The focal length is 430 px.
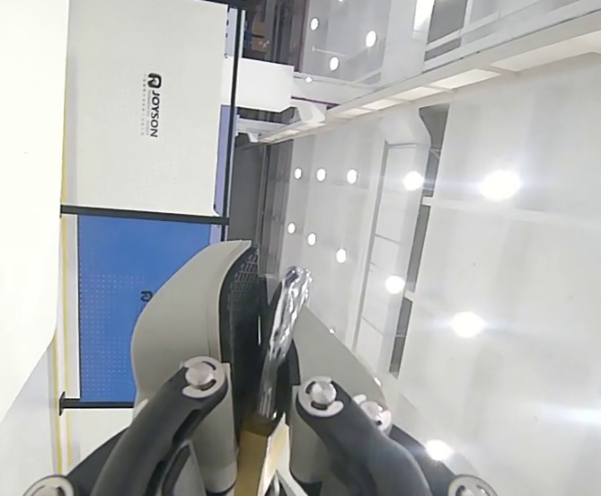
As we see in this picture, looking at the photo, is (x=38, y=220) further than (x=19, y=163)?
Yes

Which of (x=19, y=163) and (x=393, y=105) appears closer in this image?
(x=19, y=163)

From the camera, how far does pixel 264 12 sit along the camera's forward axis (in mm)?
12162

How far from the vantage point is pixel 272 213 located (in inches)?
477.31

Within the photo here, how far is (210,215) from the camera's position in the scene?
3.034 metres

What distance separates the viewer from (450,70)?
6.396 m

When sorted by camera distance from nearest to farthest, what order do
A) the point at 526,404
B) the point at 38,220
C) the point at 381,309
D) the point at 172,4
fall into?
the point at 38,220
the point at 172,4
the point at 526,404
the point at 381,309

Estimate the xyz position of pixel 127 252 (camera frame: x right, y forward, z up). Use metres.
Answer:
(-1.230, 2.978, -0.031)

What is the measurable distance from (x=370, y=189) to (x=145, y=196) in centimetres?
719.6

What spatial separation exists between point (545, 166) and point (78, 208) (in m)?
5.617

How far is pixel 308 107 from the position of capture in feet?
35.509

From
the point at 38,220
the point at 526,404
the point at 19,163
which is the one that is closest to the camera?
the point at 19,163

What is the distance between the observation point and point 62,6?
0.512 metres

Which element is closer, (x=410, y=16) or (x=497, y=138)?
(x=497, y=138)

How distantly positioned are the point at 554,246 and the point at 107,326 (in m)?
5.468

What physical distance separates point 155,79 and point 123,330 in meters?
1.767

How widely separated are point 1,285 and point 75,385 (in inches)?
129.38

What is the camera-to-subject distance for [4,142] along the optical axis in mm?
367

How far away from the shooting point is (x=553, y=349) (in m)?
5.727

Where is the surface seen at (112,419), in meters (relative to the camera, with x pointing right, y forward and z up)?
(-1.558, 3.332, -1.416)

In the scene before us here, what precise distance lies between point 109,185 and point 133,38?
0.934 metres

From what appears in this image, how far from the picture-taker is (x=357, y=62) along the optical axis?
32.028ft

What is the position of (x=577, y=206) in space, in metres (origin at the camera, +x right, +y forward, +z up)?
(3.368, 5.423, 0.504)
